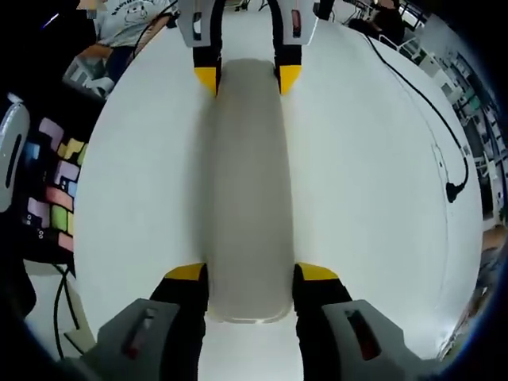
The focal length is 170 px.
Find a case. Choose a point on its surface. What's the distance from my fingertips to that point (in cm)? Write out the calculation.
Where the fingertips would meet: at (265, 258), depth ≈ 12.8 cm
Case: at (248, 182), depth ≈ 10.1 cm
Forward = object depth - fingertip depth = 10.1 - 12.8 = -2.7 cm
Right of the fingertips ≈ -1.3 cm
Down from the fingertips ≈ -6.0 cm
Distance = √(forward² + right² + down²) = √((-2.7)² + (-1.3)² + (-6.0)²) = 6.7 cm
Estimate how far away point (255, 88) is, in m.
0.122
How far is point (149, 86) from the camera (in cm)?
17.4
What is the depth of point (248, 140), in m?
0.107
